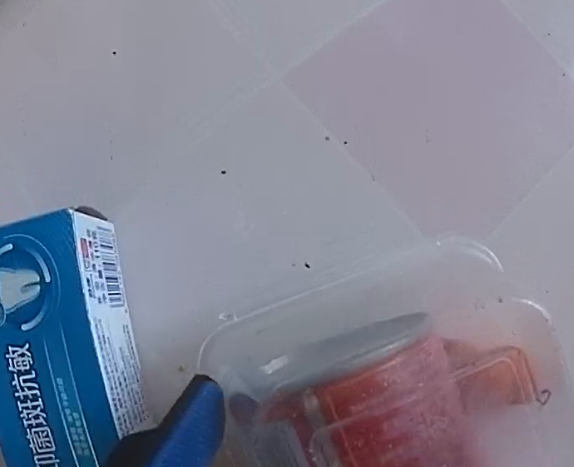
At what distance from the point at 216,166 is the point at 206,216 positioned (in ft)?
0.060

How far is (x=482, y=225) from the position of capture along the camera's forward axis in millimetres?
184

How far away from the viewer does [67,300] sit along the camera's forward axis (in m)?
0.143

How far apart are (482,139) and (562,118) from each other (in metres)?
0.040

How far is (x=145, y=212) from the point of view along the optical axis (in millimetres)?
184

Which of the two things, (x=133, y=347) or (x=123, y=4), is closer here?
(x=133, y=347)

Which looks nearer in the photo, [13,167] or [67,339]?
[67,339]

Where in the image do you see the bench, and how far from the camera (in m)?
(444,91), 0.190 m

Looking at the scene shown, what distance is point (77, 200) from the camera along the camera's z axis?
18.4 centimetres

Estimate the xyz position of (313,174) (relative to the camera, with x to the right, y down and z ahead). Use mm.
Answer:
(9, -21, 186)

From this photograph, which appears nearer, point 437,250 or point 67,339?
point 67,339

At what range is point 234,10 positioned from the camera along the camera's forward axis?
0.192 m

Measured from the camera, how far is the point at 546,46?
0.193 metres

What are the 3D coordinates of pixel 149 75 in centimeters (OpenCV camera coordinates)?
(-5.6, -6.0, 19.0)

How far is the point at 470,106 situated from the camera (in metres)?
0.189

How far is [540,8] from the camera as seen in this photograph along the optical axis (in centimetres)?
19.5

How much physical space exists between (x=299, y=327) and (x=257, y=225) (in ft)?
0.128

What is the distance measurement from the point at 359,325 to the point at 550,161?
10.2cm

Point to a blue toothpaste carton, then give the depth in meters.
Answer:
[57,350], 0.141 meters
